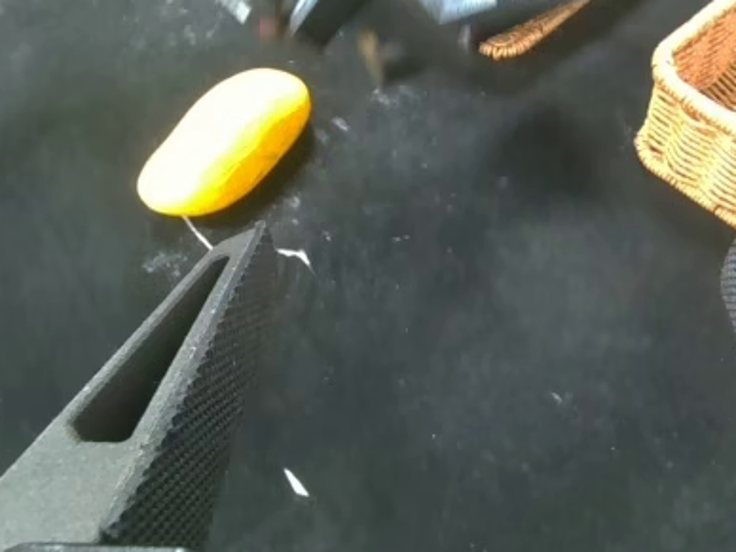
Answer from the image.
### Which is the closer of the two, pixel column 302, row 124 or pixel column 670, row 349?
pixel column 670, row 349

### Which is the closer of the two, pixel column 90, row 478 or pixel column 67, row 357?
pixel column 90, row 478

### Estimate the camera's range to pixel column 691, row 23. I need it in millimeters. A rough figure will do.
310

